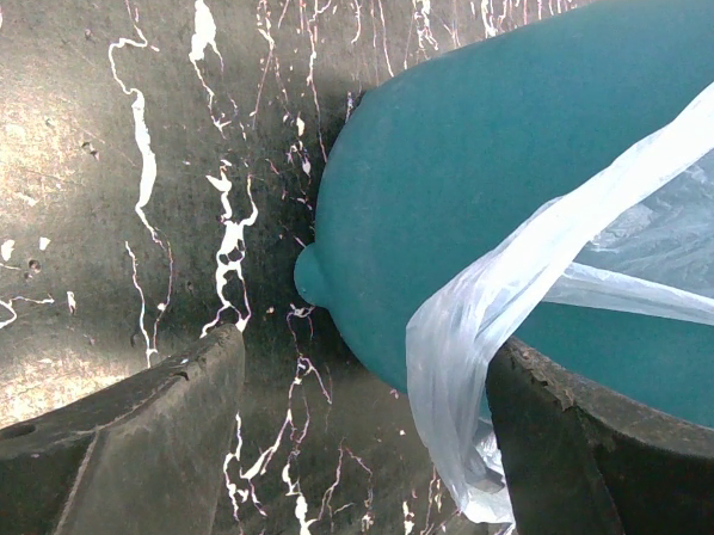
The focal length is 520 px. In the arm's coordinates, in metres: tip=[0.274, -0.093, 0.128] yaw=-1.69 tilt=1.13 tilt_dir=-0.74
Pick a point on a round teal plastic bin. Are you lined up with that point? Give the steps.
Round teal plastic bin: at (504, 121)
Going straight down, the gripper lands at: (362, 337)
Gap right in the picture: about 0.071 m
Gap up in the picture: about 0.074 m
Picture right, in the arm's axes = (cos(yaw), sin(yaw)) = (cos(-1.69), sin(-1.69)) = (-0.119, -0.993)
Picture up, in the arm's axes = (-sin(yaw), cos(yaw)) = (0.993, -0.119)
Move = gap right * picture right + gap up * picture up = 0.071 * (-0.119, -0.993) + 0.074 * (0.993, -0.119) = (0.065, -0.079) m
New position = tip + move = (0.274, -0.093) + (0.065, -0.079) = (0.339, -0.172) m
Distance to move = sqrt(0.065^2 + (-0.079)^2) = 0.102 m
Lined up (within 0.02 m)? 0.102 >= 0.02, so no
